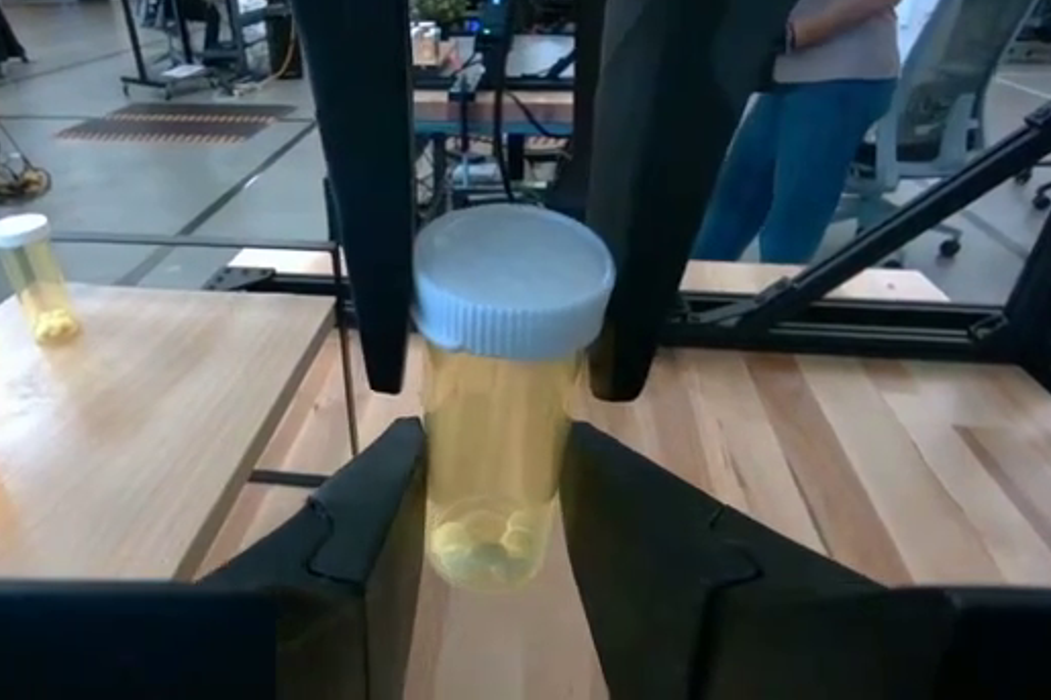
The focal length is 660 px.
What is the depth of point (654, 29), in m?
0.087
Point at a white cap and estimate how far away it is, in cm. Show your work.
Pixel: (513, 264)
Endpoints: (415, 282), (613, 282)
Apparent size = 613 - 415 = 198 px
True size ≈ 2.5 cm
Distance from the camera = focal length * true size / apparent size = 660 * 2.5 / 198 = 8.3 cm
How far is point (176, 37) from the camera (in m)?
5.306
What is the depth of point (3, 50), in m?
4.769
